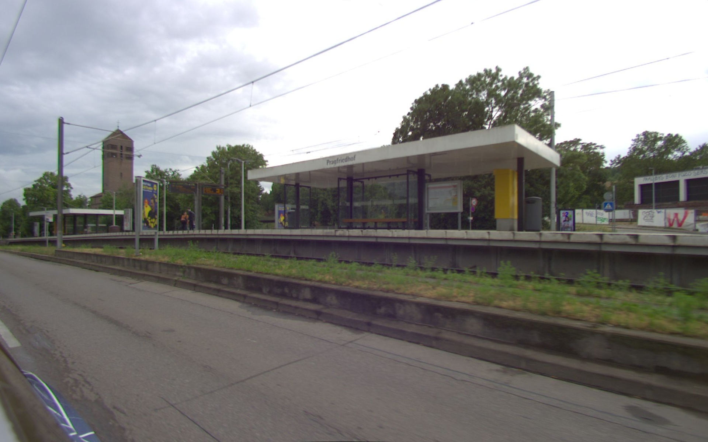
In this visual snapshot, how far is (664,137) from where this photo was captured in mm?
75049

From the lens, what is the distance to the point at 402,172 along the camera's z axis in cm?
1474

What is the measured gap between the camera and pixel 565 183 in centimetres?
3065

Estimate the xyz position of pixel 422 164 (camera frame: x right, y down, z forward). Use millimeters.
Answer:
(2600, -1907, 12964)

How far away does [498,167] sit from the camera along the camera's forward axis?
13559 millimetres

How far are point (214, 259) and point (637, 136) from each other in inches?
3778

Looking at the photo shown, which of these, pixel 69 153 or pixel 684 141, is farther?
pixel 684 141

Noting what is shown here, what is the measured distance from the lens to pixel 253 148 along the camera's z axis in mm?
59671

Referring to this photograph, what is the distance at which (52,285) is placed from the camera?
9953 millimetres

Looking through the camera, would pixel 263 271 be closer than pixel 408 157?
Yes

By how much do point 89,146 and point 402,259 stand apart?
20213 millimetres

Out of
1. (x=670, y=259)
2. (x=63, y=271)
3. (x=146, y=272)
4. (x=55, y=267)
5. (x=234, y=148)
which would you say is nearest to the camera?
(x=670, y=259)

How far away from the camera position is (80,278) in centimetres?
1125

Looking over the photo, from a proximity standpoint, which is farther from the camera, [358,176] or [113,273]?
[358,176]

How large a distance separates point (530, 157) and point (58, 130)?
2381 cm

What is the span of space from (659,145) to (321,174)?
91.0 m

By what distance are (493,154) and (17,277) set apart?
1539 centimetres

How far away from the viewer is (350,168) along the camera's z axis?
539 inches

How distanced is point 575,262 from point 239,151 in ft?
180

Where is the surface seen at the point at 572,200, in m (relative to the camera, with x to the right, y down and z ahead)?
(22.95, -1.88, 37.69)

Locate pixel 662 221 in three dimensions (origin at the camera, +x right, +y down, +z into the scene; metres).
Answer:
(32.77, 0.15, 38.34)

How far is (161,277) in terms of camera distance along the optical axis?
31.5 feet

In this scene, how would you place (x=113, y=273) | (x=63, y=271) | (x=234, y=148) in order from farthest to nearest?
(x=234, y=148) → (x=63, y=271) → (x=113, y=273)
